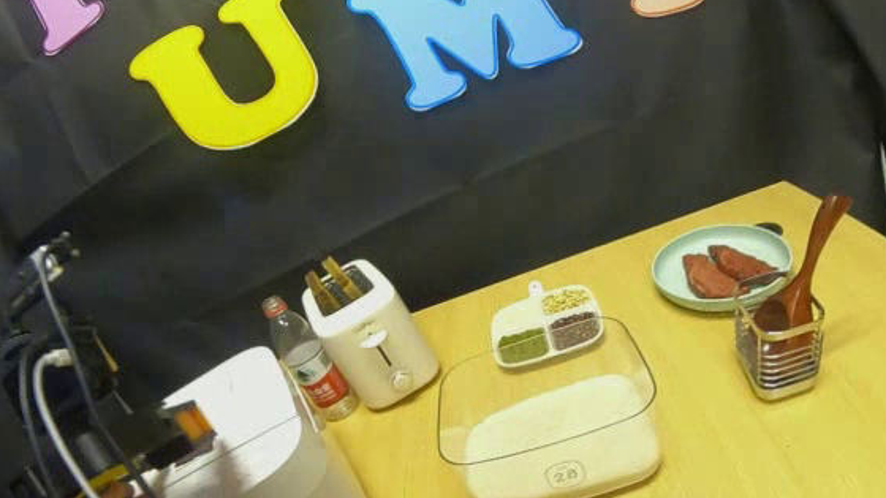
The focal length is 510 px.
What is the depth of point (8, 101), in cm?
76.6
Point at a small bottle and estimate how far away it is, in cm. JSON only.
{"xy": [295, 347], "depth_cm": 69.2}
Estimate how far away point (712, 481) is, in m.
0.363
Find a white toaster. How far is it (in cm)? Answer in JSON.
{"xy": [372, 339], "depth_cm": 66.0}
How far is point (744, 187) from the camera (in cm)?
78.1
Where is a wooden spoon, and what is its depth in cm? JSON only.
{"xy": [788, 307], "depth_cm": 36.2}
